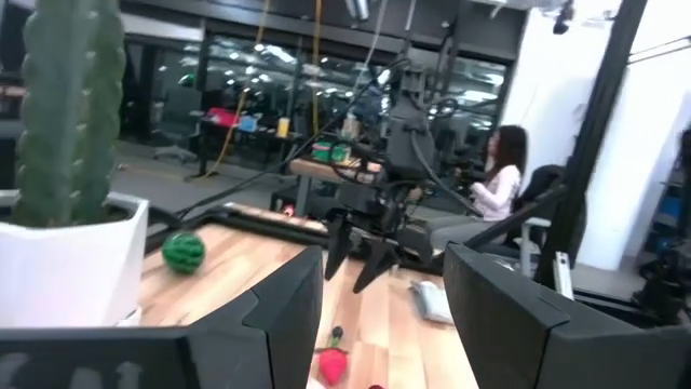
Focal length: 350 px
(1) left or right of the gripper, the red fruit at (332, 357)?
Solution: left
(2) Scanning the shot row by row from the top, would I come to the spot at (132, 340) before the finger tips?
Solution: no
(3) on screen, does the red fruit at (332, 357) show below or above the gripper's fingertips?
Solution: below
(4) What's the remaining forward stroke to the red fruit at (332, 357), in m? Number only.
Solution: 0.199
